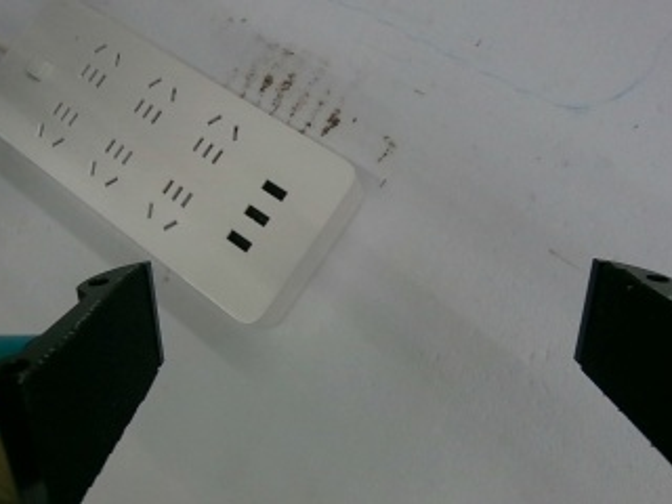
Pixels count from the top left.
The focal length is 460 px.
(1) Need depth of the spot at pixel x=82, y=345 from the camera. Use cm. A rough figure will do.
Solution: about 7 centimetres
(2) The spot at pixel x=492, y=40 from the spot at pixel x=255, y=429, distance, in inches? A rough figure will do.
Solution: about 9 inches
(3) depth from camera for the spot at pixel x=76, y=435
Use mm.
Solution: about 69 millimetres
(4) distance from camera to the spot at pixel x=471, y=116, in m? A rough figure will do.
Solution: about 0.23 metres
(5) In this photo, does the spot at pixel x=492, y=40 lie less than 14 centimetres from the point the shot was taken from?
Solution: nope
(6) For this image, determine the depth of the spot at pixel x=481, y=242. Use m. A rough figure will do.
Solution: about 0.21 metres
